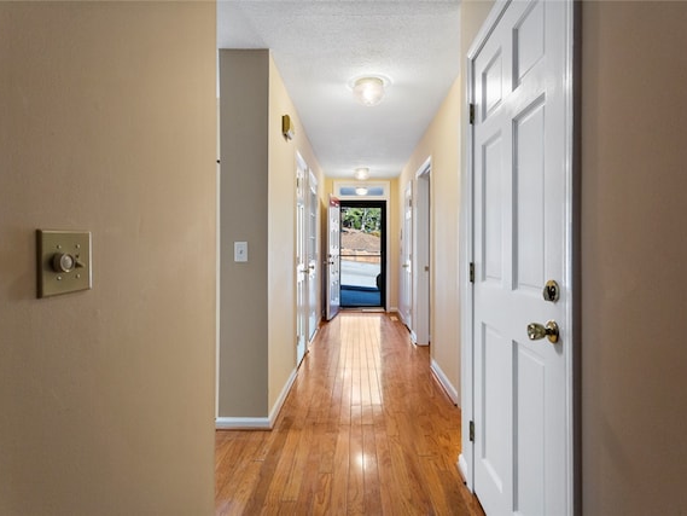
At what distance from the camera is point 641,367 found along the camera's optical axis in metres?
0.79

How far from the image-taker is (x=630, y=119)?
32.3 inches

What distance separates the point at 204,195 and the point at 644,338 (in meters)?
1.24

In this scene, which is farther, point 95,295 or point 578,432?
point 578,432

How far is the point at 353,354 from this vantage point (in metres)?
4.26

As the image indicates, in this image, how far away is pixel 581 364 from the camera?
1004mm

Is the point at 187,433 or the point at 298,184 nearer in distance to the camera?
the point at 187,433

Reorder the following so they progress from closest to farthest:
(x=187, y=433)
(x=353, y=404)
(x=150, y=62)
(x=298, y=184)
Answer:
(x=150, y=62) < (x=187, y=433) < (x=353, y=404) < (x=298, y=184)

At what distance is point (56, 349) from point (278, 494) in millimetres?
1455

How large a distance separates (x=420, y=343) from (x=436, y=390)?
154cm

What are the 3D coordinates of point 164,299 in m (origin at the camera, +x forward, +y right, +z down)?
(1.06, -0.47, 0.11)

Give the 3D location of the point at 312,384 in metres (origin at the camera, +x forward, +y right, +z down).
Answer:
(3.28, -0.25, 1.03)

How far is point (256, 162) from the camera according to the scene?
254 cm

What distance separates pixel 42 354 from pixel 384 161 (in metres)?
5.33

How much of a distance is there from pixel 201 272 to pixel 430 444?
1675mm

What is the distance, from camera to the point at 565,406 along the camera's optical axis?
1037 millimetres

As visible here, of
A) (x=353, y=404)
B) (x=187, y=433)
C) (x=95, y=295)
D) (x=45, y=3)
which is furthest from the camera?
(x=353, y=404)

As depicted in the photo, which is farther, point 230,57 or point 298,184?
point 298,184

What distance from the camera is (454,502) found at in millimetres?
1741

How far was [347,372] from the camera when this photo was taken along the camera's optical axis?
361 cm

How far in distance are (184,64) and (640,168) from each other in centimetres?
117

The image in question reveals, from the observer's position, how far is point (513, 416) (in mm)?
1372

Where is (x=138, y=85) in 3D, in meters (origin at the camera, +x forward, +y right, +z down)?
(0.92, -0.46, -0.39)
